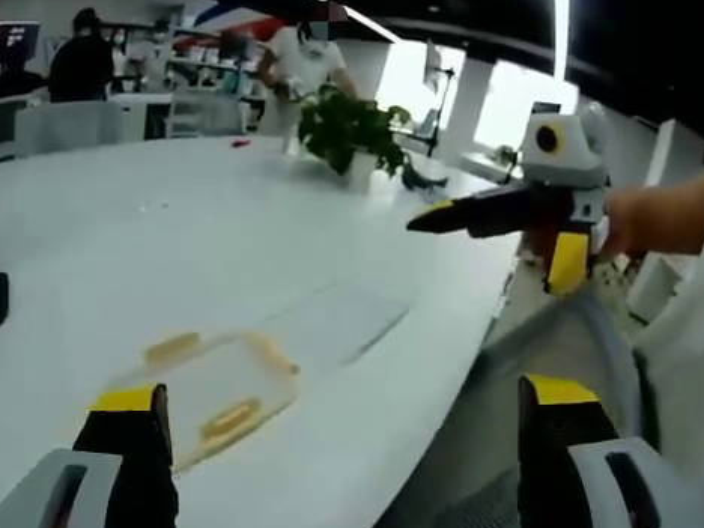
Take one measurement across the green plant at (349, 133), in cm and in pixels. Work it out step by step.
Physical span ≈ 31.0 cm
Edges: (301, 119), (400, 149)
Span in the image = √((400 - 301)² + (149 - 119)²) = 103 px
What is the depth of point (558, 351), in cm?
27.4
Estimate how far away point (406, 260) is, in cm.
60.6
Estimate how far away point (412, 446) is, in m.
0.251
